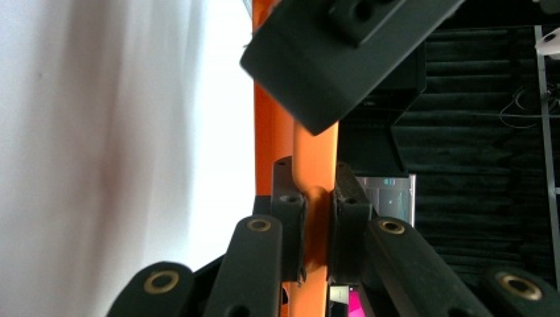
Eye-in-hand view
Along the camera's viewing axis, the point at (188, 40) is 0.19 m out.
The camera is separated from the point at (313, 256) by 0.08 m.
From the lens, the point at (544, 82) is about 1.44 m away.
The distance from the camera to the point at (474, 233) is 1.45 m.
Judging by eye, the point at (507, 116) is 1.48 m from the camera.
The photo places the point at (461, 46) at a depth of 1.60 m.
